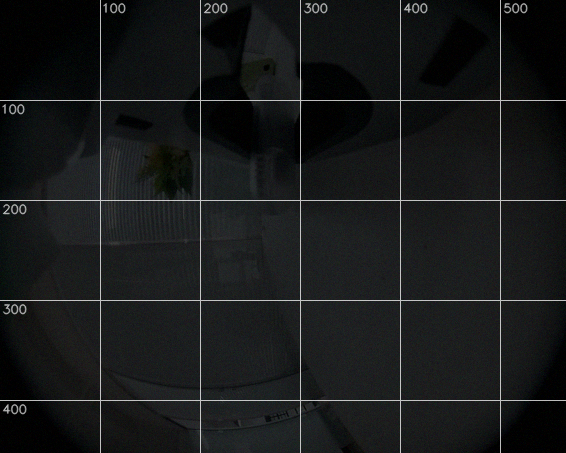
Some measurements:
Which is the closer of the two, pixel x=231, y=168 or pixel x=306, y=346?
Pixel x=306, y=346.
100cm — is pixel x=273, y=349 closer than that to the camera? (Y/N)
Y.
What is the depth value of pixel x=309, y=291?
17.1cm.
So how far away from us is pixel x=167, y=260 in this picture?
42.0cm.
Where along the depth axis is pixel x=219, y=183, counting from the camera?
47.5cm.
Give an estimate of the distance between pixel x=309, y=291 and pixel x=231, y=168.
51.2cm.
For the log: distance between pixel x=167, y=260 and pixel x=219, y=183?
36.6cm.
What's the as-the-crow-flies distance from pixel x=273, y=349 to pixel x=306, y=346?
63.4cm.
